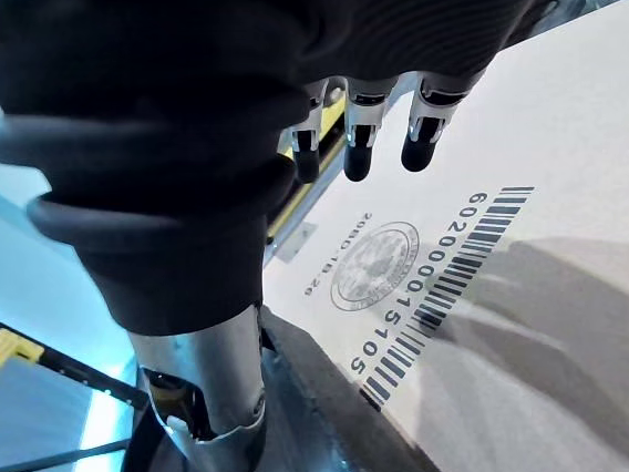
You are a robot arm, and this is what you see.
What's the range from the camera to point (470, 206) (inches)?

6.4

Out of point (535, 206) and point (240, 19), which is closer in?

point (240, 19)

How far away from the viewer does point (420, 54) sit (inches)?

2.7

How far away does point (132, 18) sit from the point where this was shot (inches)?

1.4

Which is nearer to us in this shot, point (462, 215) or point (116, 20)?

point (116, 20)

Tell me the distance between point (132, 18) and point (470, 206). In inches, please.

6.2

